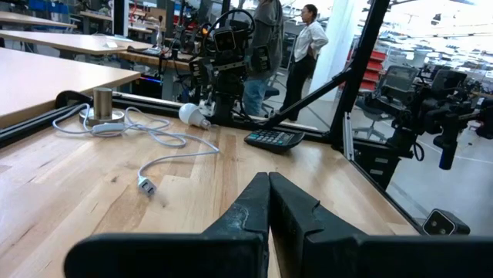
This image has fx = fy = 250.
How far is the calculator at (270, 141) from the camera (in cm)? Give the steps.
Actual size ≈ 14.3 cm
Endpoints: (244, 140), (299, 143)
Apparent size = √((299 − 244)² + (143 − 140)²) = 55 px
Depth = focal length × actual size ÷ apparent size = 250 × 14.3 ÷ 55 = 65.0 cm
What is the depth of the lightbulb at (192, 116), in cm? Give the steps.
Actual size ≈ 8.8 cm
Endpoints: (182, 106), (204, 128)
Apparent size = √((204 − 182)² + (128 − 106)²) = 31 px
Depth = focal length × actual size ÷ apparent size = 250 × 8.8 ÷ 31 = 71.0 cm
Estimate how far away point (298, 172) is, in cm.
57.0
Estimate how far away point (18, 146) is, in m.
0.438
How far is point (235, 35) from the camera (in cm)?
57.6
